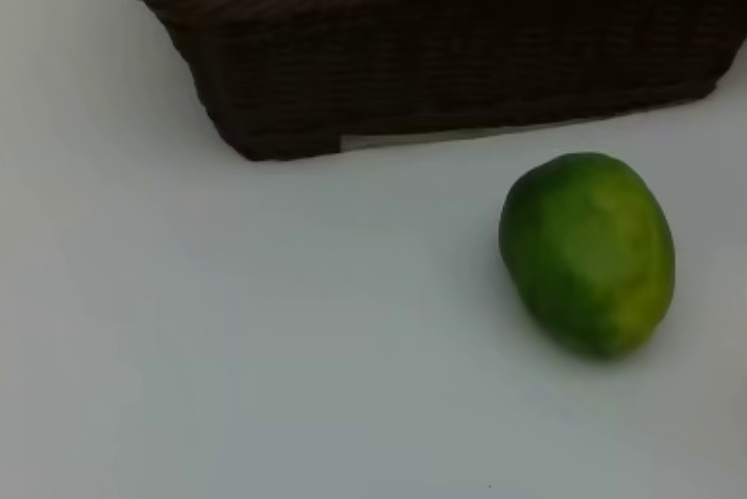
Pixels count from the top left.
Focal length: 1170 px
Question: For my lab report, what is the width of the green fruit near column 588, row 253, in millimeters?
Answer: 62 mm

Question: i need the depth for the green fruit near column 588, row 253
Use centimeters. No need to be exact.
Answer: 44 cm

